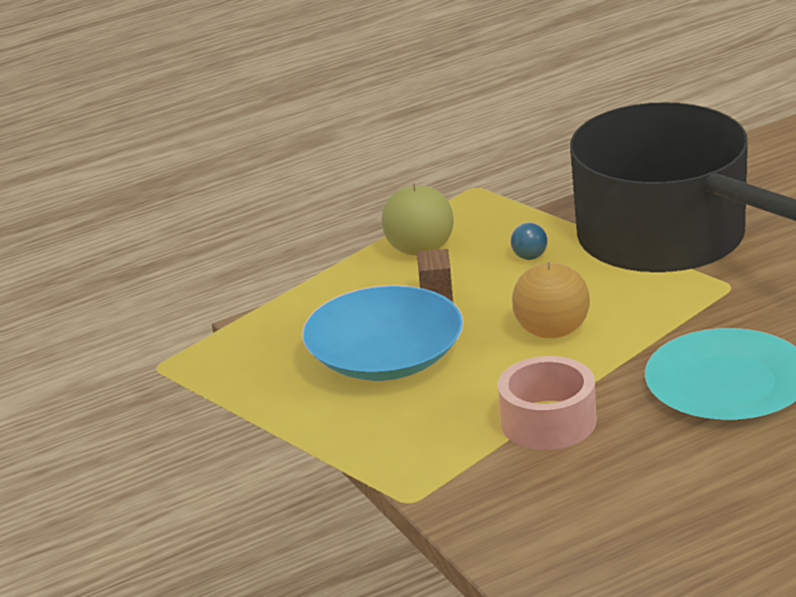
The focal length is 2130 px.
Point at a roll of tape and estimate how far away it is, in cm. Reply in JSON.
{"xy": [547, 418], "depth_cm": 209.0}
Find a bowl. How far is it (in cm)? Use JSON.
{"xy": [383, 331], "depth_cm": 231.6}
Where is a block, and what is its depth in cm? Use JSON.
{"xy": [435, 272], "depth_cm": 233.1}
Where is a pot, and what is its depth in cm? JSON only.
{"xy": [671, 209], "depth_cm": 233.7}
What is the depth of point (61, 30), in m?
4.677
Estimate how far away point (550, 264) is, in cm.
227.0
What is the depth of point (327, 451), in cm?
214.0
